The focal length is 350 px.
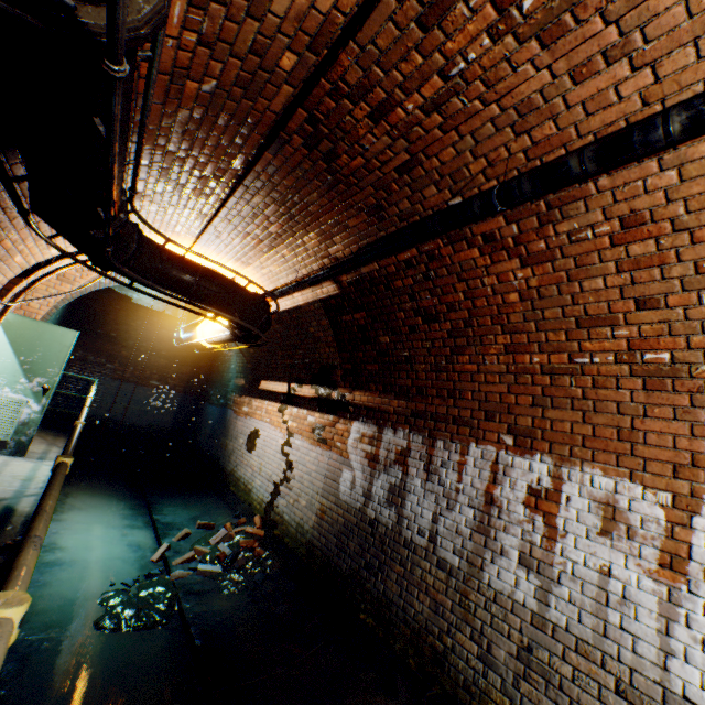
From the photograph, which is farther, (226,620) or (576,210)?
(226,620)

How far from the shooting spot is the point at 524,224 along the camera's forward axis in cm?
268

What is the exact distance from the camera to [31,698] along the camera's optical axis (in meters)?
2.85

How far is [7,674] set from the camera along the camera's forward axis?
3.00 meters

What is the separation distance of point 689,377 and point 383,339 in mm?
2944

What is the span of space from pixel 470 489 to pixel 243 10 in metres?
3.91

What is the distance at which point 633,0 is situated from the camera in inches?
59.2

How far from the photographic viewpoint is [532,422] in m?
3.07

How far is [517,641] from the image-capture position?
273 centimetres

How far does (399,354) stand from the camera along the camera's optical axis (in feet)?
14.5

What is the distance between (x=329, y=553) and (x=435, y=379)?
2.81 metres

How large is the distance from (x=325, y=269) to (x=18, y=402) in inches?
215

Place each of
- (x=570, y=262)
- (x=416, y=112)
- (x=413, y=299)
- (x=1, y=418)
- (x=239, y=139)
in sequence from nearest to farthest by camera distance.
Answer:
(x=416, y=112) → (x=570, y=262) → (x=239, y=139) → (x=413, y=299) → (x=1, y=418)

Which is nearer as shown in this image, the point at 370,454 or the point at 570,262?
the point at 570,262

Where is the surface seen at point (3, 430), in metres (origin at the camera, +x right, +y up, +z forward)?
(-5.36, -1.19, 5.42)

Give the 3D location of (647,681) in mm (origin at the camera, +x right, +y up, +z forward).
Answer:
(1785, -1991, 2135)

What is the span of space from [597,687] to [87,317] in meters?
14.2

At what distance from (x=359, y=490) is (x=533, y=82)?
4388 mm

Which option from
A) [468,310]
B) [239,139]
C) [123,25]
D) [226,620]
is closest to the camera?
[123,25]

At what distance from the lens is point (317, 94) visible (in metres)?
2.32

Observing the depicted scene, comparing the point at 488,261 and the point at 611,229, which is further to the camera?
the point at 488,261

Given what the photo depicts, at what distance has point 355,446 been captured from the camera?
5.00 metres

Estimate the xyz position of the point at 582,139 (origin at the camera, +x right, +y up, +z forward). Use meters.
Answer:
(1.38, 1.28, 2.12)
